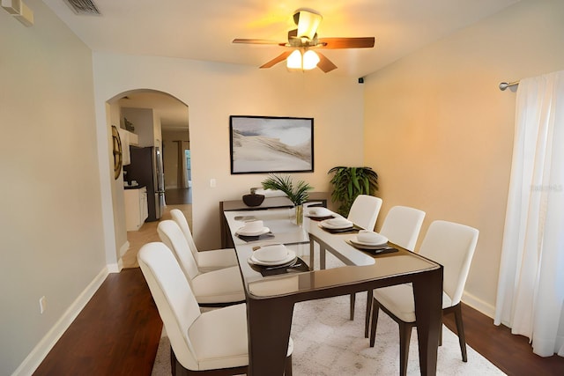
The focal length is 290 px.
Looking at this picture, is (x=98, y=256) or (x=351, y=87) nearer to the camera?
(x=98, y=256)

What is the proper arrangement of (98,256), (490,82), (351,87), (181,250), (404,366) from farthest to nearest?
(351,87) → (98,256) → (490,82) → (181,250) → (404,366)

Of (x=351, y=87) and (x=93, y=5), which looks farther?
(x=351, y=87)

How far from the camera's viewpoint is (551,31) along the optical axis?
2139 millimetres

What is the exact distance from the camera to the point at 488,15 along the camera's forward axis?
100 inches

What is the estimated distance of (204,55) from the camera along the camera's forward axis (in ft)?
11.6

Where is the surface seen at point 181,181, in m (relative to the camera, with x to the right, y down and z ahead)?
(-4.54, -0.28, 13.29)

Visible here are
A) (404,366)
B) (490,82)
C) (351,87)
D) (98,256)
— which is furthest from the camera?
(351,87)

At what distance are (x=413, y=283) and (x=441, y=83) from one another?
95.2 inches

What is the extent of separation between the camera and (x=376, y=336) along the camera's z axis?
2.29 metres

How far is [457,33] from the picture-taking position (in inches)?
112

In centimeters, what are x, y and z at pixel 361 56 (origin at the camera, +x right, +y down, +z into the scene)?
(97, -160, 356)

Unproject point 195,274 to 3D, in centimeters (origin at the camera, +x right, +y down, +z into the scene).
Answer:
(-66, 65, 221)

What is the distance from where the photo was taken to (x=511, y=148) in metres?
2.43

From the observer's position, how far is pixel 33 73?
216cm

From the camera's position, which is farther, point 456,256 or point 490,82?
point 490,82

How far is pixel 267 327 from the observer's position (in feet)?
4.08

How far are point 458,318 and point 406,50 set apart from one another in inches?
113

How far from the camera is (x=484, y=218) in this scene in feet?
8.81

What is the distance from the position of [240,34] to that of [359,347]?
9.79 ft

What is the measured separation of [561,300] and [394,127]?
2.44 m

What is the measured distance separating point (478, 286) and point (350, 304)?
1253mm

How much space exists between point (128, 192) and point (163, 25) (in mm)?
3832
